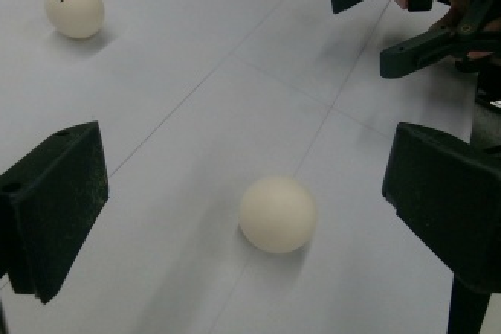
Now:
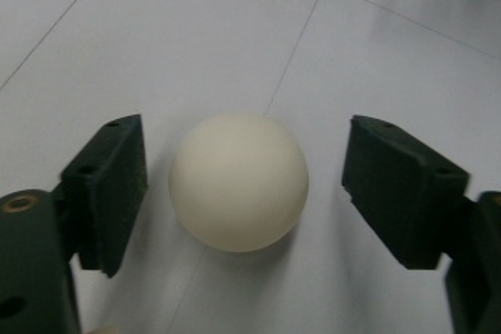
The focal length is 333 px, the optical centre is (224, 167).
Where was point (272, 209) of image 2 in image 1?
[299, 222]
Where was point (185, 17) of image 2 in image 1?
[246, 120]
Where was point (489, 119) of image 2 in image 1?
hidden
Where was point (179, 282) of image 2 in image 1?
[238, 269]
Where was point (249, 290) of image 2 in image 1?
[279, 279]
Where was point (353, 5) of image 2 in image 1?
[348, 123]
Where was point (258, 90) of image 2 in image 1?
[288, 166]
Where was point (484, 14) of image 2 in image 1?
hidden
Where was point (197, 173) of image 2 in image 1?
[263, 199]
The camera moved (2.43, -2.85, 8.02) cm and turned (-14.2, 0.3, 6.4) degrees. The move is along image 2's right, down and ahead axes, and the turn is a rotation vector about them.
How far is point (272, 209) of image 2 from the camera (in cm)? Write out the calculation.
Same point in image 1: (299, 222)
Lens distortion: small
Corrected for the turn = (299, 222) rotated by (14.2, -0.3, -6.4) degrees = (298, 131)
Disparity in y = 131 − 209 = -78 px
Pixels from centre = 131 − 167 = -36 px
Depth = (focal length × move down − pixels from centre × move ahead) / disparity = (333 × (-2.85) − (-36) × 8.02) / (-78) = (-949.05 − (-288.72)) / (-78) = -660.33 / (-78) = 8.5 cm
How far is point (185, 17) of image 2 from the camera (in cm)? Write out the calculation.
Same point in image 1: (246, 120)
Lens distortion: small
Corrected for the turn = (246, 120) rotated by (14.2, -0.3, -6.4) degrees = (235, 29)
Disparity in x = 235 − 185 = 50 px
Pixels from centre = 235 − 224 = 11 px
Depth = (focal length × move right − pixels from centre × move ahead) / disparity = (333 × 2.43 − 11 × 8.02) / 50 = (809.19 − 88.22) / 50 = 720.97 / 50 = 14.4 cm
